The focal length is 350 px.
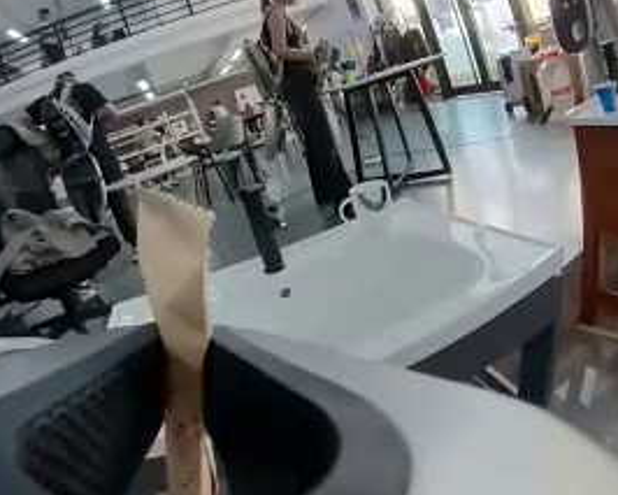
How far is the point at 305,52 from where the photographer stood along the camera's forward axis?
190.0 cm

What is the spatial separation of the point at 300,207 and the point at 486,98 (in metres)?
3.261

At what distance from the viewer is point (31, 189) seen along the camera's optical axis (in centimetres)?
135.7

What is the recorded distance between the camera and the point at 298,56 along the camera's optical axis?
191.9cm

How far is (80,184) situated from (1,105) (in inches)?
194.14

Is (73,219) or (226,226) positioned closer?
(73,219)

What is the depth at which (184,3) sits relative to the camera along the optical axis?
5.237 meters

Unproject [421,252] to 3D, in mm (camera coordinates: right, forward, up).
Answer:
(197, 645, -11)

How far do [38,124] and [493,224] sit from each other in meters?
2.879

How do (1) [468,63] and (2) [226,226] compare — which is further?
(1) [468,63]

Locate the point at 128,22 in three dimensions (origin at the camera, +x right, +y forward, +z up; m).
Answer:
(-3.290, 5.173, 4.308)

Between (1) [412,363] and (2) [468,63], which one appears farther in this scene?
(2) [468,63]

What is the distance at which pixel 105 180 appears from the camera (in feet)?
6.871

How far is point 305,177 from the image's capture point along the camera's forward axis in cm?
336.9

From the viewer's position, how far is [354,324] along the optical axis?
1.756 ft

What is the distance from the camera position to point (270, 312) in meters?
0.617

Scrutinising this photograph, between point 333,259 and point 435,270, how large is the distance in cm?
20.2
